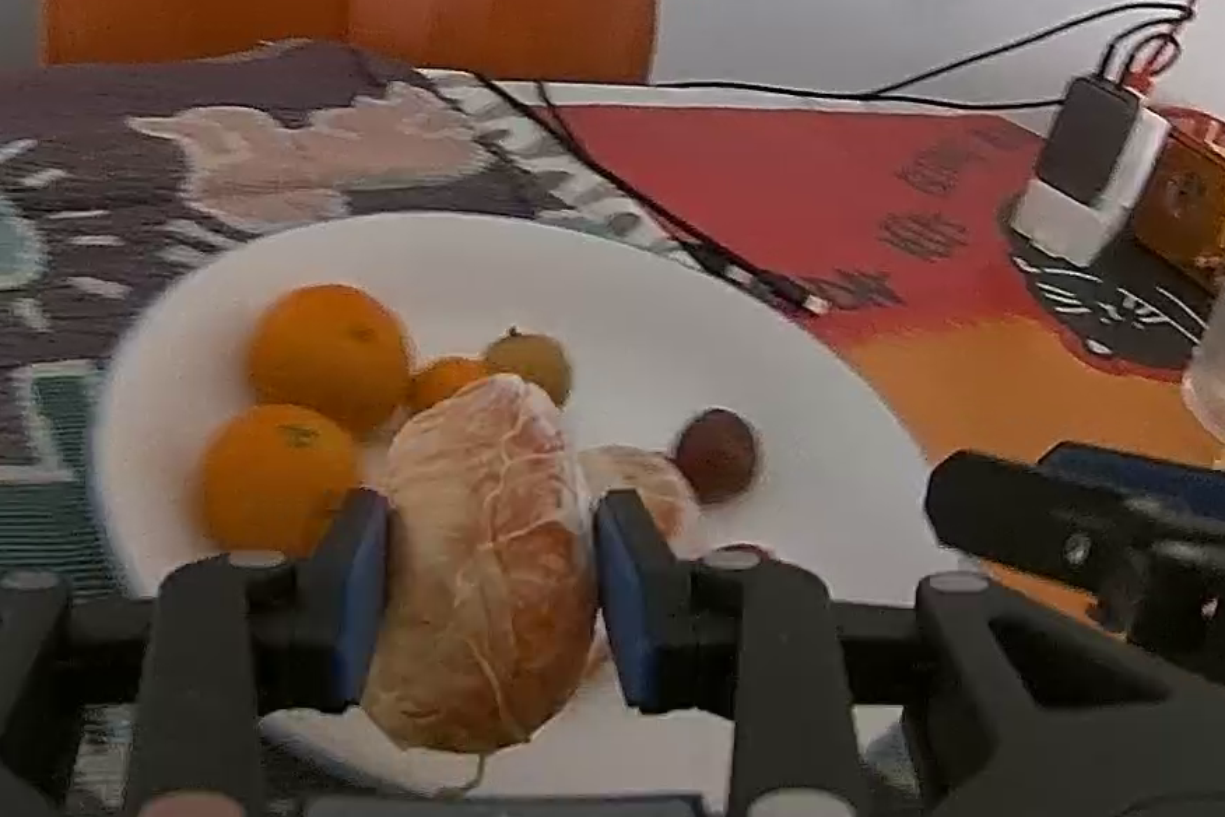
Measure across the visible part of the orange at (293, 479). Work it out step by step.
Real size ≈ 3.4 cm
Edges: (200, 472), (353, 485)
Size in the image = √((353 - 200)² + (485 - 472)²) = 154 px
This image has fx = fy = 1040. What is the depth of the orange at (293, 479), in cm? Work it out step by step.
Depth = focal length × real size / size in the image = 1040 × 3.4 / 154 = 23.0 cm
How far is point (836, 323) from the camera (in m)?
0.416
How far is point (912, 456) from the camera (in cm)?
26.1
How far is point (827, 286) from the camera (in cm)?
44.1
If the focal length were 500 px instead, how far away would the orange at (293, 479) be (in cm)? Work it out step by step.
Depth = focal length × real size / size in the image = 500 × 3.4 / 154 = 11.0 cm
